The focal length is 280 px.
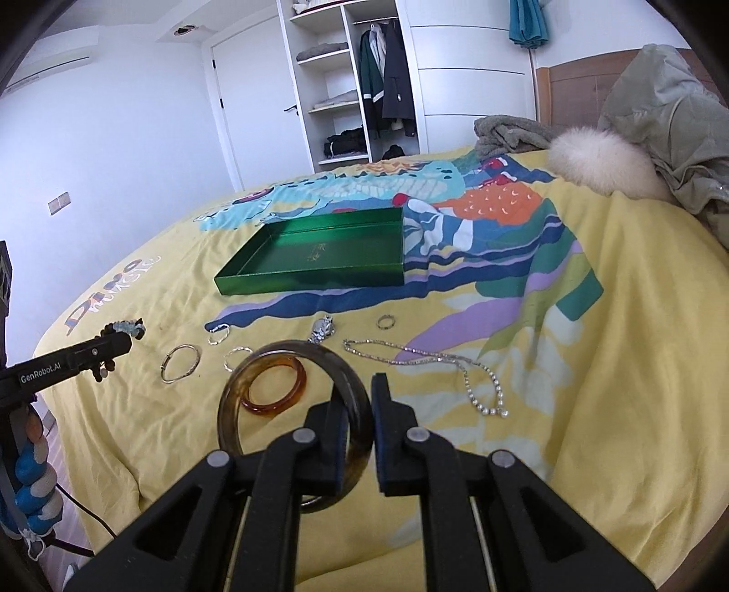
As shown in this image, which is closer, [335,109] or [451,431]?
[451,431]

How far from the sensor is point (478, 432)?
18.7cm

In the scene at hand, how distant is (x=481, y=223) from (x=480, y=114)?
1.315 metres

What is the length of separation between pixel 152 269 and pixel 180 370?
503 millimetres

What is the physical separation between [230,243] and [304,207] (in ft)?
0.735

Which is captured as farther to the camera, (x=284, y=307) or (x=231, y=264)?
(x=231, y=264)

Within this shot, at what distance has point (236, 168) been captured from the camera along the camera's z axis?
91.55 inches

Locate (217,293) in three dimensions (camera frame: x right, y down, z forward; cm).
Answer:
(-25.0, -2.3, 44.3)

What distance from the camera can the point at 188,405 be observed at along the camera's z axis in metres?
0.265

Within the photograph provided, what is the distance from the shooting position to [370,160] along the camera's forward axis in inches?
64.02

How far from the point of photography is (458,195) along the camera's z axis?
605mm

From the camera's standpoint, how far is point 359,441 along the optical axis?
0.093 m

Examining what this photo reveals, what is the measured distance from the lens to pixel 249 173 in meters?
2.348

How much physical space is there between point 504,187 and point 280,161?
2249mm

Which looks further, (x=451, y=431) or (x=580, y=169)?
(x=580, y=169)

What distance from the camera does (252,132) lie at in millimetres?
2066

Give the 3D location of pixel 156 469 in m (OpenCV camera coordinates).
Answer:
(-0.216, 0.173, 0.198)

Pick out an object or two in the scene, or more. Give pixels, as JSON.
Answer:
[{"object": "amber resin bangle", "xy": [274, 387]}, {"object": "dark tortoiseshell bangle", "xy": [292, 424]}, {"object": "silver chain necklace", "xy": [436, 359]}]
